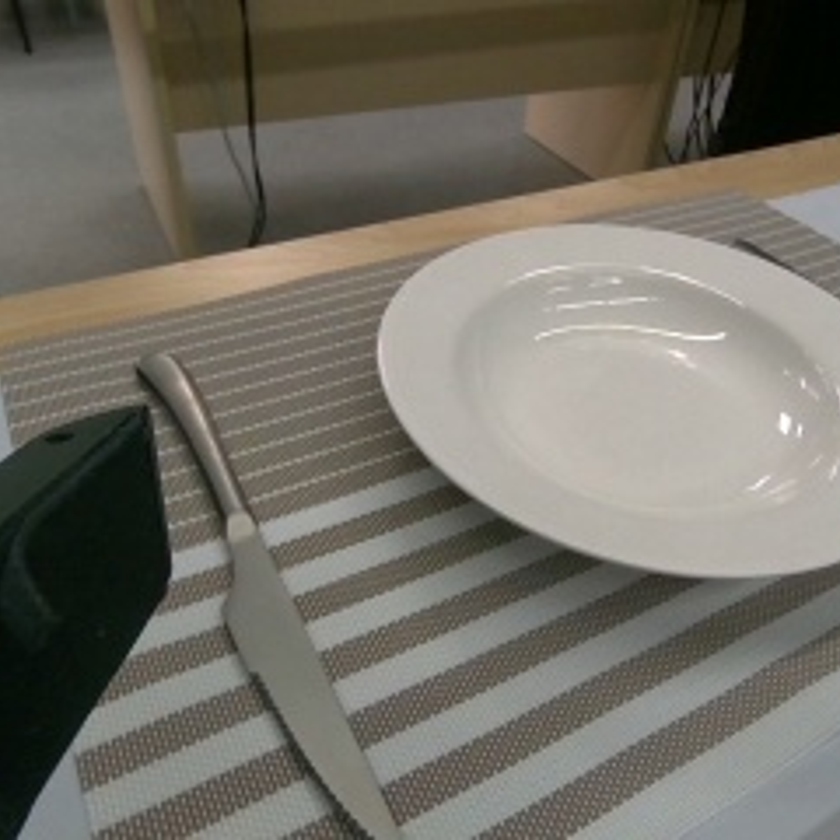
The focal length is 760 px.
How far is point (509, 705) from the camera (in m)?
0.22
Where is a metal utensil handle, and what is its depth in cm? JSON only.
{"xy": [162, 372], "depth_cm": 31.6}
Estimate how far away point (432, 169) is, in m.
2.24
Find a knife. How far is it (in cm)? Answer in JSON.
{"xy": [264, 621], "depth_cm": 23.7}
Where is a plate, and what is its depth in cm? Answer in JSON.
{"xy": [645, 393], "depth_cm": 33.0}
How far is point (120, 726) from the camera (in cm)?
21.0
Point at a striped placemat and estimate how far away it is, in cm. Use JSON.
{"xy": [579, 694], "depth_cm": 22.7}
